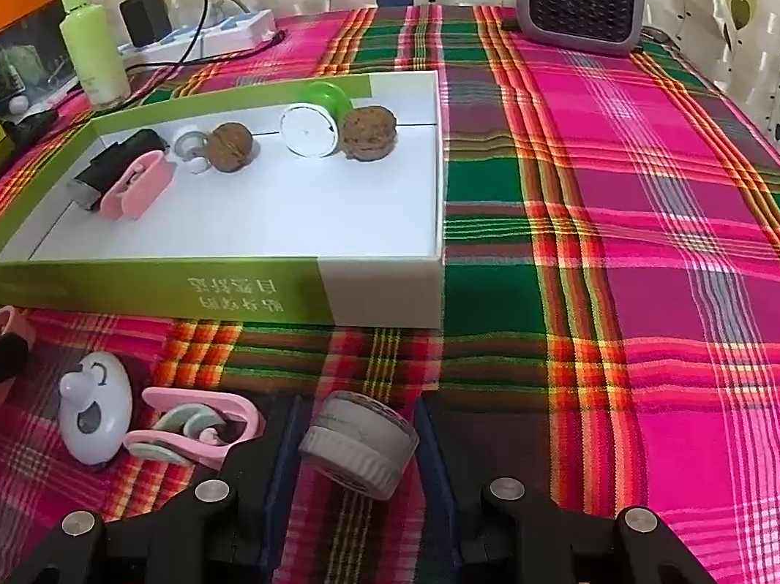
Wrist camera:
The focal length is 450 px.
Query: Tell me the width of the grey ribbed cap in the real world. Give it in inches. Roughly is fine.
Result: I'd estimate 1 inch.
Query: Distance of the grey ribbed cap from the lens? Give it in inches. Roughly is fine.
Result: It's about 4 inches away.
